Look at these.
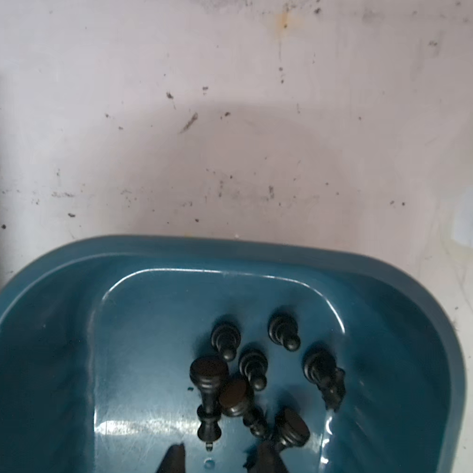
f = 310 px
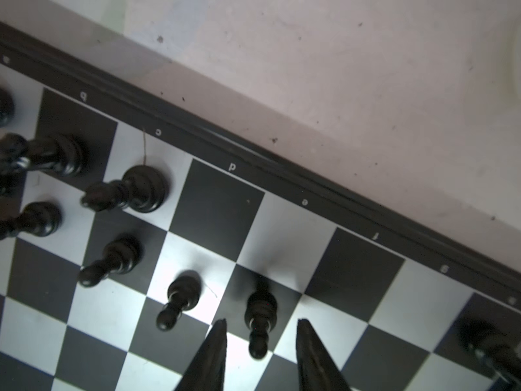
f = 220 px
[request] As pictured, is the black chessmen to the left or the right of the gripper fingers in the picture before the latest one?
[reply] Right
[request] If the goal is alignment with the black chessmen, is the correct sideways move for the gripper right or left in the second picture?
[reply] Left
